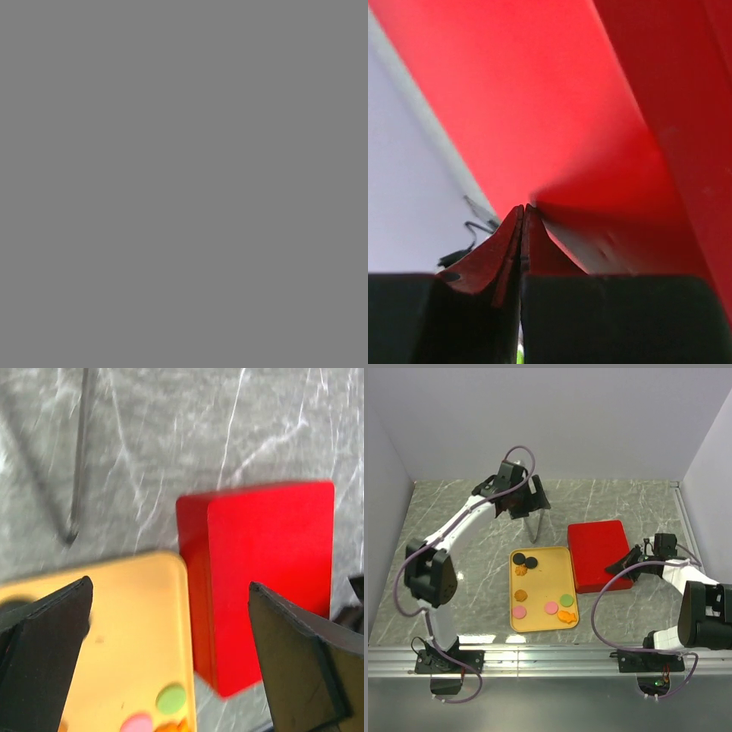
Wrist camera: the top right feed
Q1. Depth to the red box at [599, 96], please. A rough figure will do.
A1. 7 cm

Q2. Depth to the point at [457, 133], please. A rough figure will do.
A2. 19 cm

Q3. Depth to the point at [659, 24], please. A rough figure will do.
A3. 6 cm

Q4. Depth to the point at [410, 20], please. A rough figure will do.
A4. 15 cm

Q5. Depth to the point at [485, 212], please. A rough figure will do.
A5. 84 cm

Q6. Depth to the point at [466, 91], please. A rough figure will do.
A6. 14 cm

